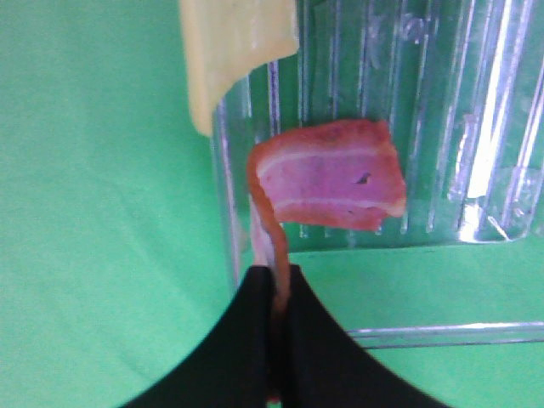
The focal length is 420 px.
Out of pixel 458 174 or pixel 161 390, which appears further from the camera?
pixel 458 174

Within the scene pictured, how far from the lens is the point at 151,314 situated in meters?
0.209

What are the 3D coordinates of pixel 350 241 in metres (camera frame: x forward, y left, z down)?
(0.189, -0.036, 0.025)

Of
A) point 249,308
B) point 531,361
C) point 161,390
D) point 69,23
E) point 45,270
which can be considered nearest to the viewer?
point 161,390

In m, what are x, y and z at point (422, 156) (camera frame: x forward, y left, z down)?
(0.170, -0.061, -0.012)

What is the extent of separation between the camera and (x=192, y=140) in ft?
0.549

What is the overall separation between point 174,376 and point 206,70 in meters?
0.054

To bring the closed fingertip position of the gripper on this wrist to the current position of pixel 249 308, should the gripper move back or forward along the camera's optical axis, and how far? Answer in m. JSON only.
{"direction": "back", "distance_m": 0.029}

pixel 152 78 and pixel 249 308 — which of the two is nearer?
pixel 249 308

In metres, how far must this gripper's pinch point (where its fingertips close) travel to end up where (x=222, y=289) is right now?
0.087

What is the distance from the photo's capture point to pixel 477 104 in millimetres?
160

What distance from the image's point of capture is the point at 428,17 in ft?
0.478

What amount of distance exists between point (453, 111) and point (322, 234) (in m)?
0.073

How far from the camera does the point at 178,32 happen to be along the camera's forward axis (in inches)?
5.86

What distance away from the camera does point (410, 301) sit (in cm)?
20.6

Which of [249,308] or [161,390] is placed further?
[249,308]

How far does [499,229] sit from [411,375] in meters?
0.099

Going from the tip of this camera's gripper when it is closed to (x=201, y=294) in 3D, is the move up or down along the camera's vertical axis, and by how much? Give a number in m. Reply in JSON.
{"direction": "down", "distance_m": 0.021}

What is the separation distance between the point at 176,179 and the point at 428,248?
0.117 m

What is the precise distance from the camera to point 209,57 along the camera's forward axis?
0.084m

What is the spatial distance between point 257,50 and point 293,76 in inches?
1.05

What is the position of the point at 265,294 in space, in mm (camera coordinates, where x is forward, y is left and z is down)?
(99, 1, 26)

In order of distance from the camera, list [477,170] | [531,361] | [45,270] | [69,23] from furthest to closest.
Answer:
[531,361], [45,270], [477,170], [69,23]

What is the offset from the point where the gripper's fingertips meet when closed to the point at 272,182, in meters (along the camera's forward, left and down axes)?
(0.044, -0.001, -0.033)

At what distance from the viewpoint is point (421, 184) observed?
0.574 feet

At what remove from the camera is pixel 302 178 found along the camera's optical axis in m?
0.168

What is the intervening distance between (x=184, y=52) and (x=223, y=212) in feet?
0.222
